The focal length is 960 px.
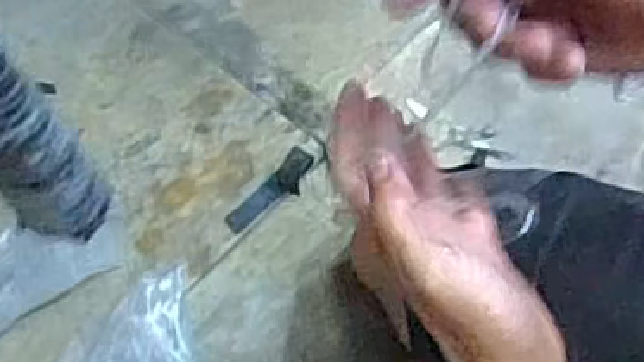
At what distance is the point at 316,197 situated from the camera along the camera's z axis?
36.15 inches

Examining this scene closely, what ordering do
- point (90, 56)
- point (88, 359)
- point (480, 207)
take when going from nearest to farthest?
point (480, 207) < point (88, 359) < point (90, 56)

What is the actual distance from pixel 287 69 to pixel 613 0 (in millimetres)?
627

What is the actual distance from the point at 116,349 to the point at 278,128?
26.1 cm

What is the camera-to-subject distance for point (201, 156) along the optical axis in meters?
0.95

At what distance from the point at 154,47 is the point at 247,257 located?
0.27 meters

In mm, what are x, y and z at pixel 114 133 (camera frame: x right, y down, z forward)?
(-201, -47, 963)

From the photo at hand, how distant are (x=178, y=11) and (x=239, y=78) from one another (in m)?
0.12

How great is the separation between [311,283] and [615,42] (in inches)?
20.95

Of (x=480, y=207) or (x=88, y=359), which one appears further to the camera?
(x=88, y=359)

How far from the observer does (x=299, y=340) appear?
2.808 ft

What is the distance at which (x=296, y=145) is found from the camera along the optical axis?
939 millimetres

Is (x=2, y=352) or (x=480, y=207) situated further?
(x=2, y=352)

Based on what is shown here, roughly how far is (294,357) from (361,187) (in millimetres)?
440

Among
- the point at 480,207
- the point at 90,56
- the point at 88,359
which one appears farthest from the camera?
the point at 90,56

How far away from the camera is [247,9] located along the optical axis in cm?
103.1

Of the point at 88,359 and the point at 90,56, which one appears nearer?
the point at 88,359

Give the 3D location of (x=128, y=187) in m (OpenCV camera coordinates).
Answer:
(-0.183, 0.006, 0.935)

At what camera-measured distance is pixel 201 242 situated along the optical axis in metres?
0.90

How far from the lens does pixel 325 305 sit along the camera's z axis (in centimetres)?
87.4

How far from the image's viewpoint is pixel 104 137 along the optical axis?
0.96 m

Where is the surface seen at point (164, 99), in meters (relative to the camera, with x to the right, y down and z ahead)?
(-0.157, -0.083, 0.989)

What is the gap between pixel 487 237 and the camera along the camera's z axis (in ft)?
1.53
